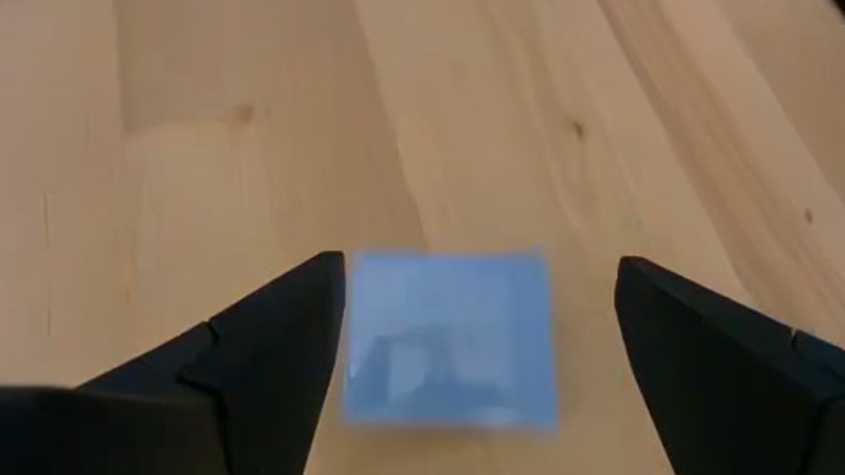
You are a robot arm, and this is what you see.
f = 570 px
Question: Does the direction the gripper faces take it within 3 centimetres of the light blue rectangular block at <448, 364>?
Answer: No

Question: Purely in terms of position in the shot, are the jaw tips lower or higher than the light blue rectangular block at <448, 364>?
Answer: Higher

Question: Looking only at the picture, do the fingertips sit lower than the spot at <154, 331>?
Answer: No

